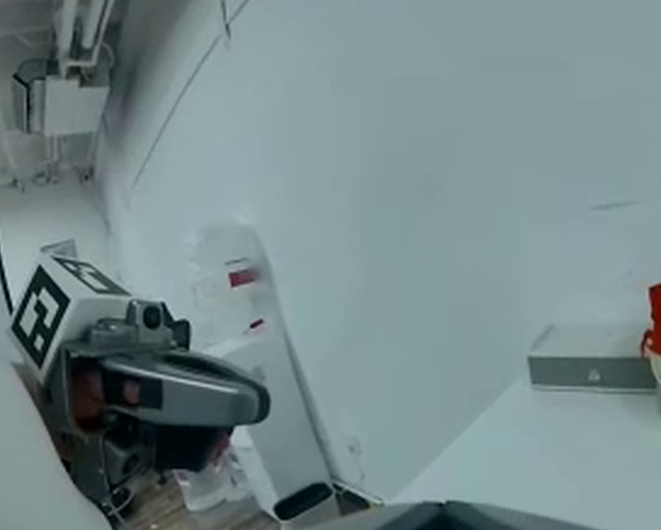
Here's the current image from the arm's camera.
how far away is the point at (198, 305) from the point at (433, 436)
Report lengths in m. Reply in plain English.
It comes to 1.030 meters.

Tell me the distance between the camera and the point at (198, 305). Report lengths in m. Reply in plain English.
1.493 meters, roughly.

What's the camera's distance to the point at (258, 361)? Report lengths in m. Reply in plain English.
Close to 1.462 meters.

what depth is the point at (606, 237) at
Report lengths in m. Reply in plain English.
I'd estimate 0.548 meters.

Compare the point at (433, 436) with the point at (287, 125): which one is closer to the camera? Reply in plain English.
That's the point at (433, 436).

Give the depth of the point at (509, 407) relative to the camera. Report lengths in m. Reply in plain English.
Approximately 0.531 meters.

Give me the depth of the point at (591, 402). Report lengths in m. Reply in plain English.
Depth: 0.450 meters.

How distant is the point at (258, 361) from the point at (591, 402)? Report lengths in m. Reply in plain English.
roughly 1.239 meters

